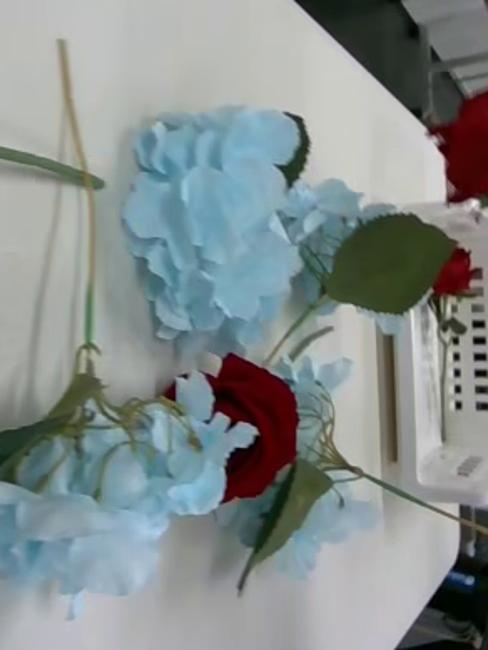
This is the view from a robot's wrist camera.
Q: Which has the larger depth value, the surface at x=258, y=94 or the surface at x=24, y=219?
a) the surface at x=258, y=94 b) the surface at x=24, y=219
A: a
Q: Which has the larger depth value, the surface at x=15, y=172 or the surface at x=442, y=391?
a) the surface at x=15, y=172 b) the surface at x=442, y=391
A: b
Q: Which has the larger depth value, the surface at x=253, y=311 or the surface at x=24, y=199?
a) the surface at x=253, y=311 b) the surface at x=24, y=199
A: a
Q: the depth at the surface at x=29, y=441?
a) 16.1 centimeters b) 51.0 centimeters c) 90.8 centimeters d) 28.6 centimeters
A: d
